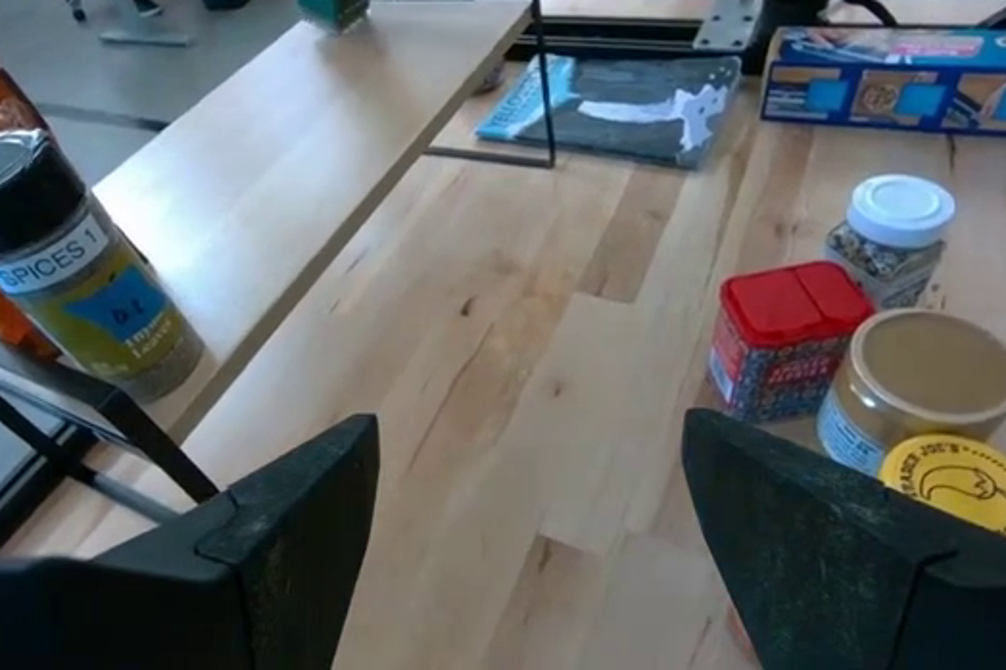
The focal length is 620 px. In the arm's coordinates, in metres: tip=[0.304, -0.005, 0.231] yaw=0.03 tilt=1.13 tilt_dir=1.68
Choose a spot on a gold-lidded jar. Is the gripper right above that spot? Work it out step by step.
Gold-lidded jar: at (930, 373)
Spot straight below the gripper: below the picture
Error right in the picture ≈ 0.158 m
Error up in the picture ≈ 0.096 m
Picture right, in the arm's axes = (cos(yaw), sin(yaw)) = (cos(0.03), sin(0.03)) = (1.000, 0.030)
Picture up, in the arm's axes = (-sin(yaw), cos(yaw)) = (-0.030, 1.000)
Move = error right * picture right + error up * picture up = 0.158 * (1.000, 0.030) + 0.096 * (-0.030, 1.000) = (0.155, 0.101) m
Goal = tip + move = (0.304, -0.005) + (0.155, 0.101) = (0.459, 0.096) m
Distance to move = sqrt(0.155^2 + 0.101^2) = 0.185 m
Lined up (within 0.02 m)? 0.185 >= 0.02, so no
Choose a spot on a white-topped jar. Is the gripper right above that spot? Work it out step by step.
White-topped jar: at (887, 244)
Spot straight below the gripper: below the picture
Error right in the picture ≈ 0.184 m
Error up in the picture ≈ 0.186 m
Picture right, in the arm's axes = (cos(yaw), sin(yaw)) = (cos(0.03), sin(0.03)) = (1.000, 0.030)
Picture up, in the arm's axes = (-sin(yaw), cos(yaw)) = (-0.030, 1.000)
Move = error right * picture right + error up * picture up = 0.184 * (1.000, 0.030) + 0.186 * (-0.030, 1.000) = (0.178, 0.192) m
Goal = tip + move = (0.304, -0.005) + (0.178, 0.192) = (0.482, 0.187) m
Distance to move = sqrt(0.178^2 + 0.192^2) = 0.262 m
Lined up (within 0.02 m)? 0.262 >= 0.02, so no
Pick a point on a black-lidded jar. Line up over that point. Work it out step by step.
Black-lidded jar: at (8, 202)
Spot straight below the gripper: below the picture
Error right in the picture ≈ -0.151 m
Error up in the picture ≈ 0.096 m
Picture right, in the arm's axes = (cos(yaw), sin(yaw)) = (cos(0.03), sin(0.03)) = (1.000, 0.030)
Picture up, in the arm's axes = (-sin(yaw), cos(yaw)) = (-0.030, 1.000)
Move = error right * picture right + error up * picture up = -0.151 * (1.000, 0.030) + 0.096 * (-0.030, 1.000) = (-0.154, 0.091) m
Goal = tip + move = (0.304, -0.005) + (-0.154, 0.091) = (0.150, 0.086) m
Distance to move = sqrt((-0.154)^2 + 0.091^2) = 0.179 m
Lined up already (within 0.02 m)? 0.179 >= 0.02, so no
